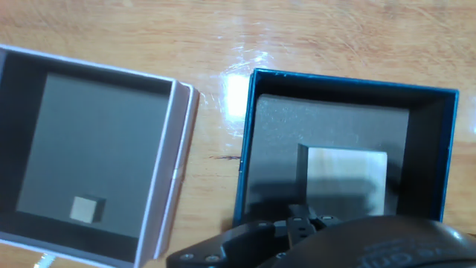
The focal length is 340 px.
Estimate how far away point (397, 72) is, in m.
0.317
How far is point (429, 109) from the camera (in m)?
0.274
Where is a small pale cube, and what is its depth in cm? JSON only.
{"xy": [88, 205], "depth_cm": 29.5}
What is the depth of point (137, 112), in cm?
31.8
